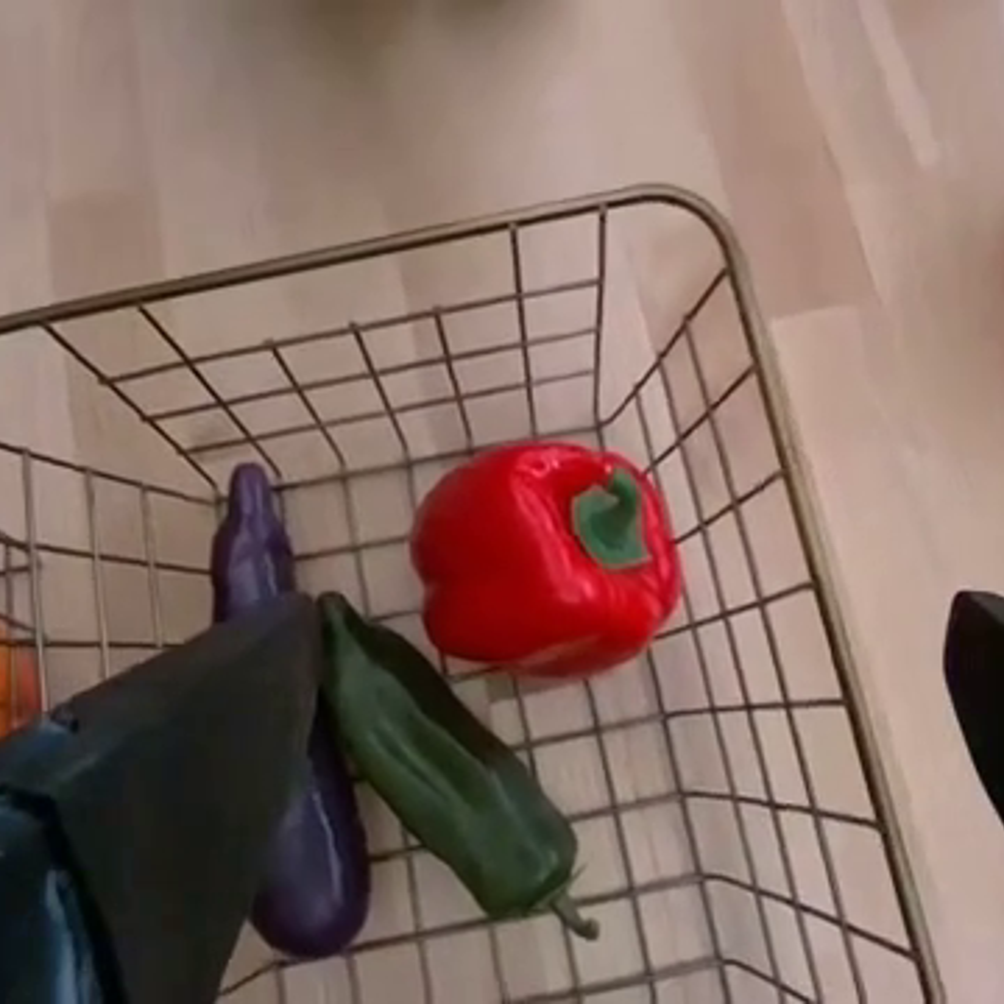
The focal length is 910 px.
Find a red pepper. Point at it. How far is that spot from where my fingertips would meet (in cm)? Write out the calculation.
Where the fingertips would meet: at (626, 663), depth: about 10.9 cm
Red pepper: at (545, 553), depth: about 26.6 cm
Ahead = object depth - fingertip depth = 26.6 - 10.9 = 15.7 cm
Right of the fingertips: about -0.9 cm
Down from the fingertips: about -0.5 cm
Distance = sqrt(ahead^2 + right^2 + down^2) = sqrt(15.7^2 + (-0.9)^2 + (-0.5)^2) = 15.7 cm
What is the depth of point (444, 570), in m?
0.282
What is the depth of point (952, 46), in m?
0.395
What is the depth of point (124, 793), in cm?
6.8
